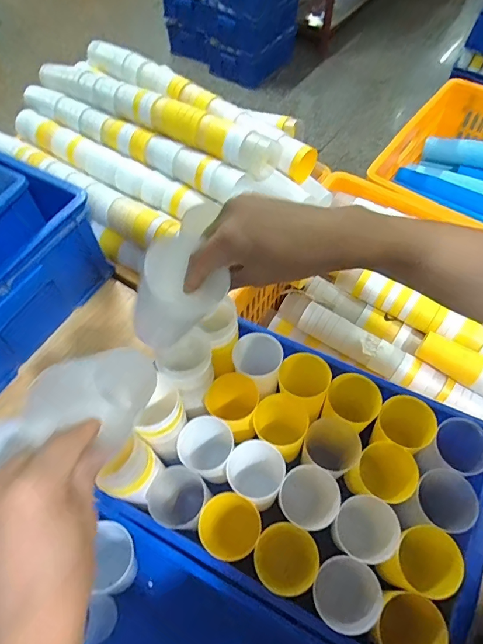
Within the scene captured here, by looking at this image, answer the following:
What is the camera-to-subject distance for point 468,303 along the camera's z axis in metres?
0.340

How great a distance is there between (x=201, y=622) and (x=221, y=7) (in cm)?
276.7

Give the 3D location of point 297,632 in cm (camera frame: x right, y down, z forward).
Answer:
(5.3, 29.2, 37.4)

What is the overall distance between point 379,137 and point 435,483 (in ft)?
6.544

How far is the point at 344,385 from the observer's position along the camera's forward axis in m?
0.511

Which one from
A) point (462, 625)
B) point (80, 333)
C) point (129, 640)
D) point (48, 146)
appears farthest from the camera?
point (48, 146)

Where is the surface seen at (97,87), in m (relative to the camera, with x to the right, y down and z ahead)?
(-0.281, -0.456, 0.835)

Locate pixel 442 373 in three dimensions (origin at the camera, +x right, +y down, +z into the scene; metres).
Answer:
(0.363, 0.092, 0.734)

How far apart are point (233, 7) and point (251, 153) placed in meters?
2.099

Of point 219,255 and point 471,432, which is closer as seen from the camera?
point 219,255

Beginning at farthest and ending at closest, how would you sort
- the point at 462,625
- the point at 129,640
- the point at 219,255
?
the point at 129,640 > the point at 462,625 > the point at 219,255

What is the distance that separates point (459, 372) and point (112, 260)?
2.118ft

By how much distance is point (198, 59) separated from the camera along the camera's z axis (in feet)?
8.069

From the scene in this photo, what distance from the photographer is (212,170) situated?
0.698 m

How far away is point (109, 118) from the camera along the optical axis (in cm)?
81.5

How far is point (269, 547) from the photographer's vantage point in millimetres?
404

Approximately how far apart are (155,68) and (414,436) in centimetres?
84.5

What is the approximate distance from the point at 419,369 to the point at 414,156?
62.3 centimetres

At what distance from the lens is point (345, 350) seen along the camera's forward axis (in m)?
0.787

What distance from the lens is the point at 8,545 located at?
19.4 cm

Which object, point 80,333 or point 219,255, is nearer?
point 219,255

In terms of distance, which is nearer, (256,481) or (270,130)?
(256,481)

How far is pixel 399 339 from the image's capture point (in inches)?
31.11
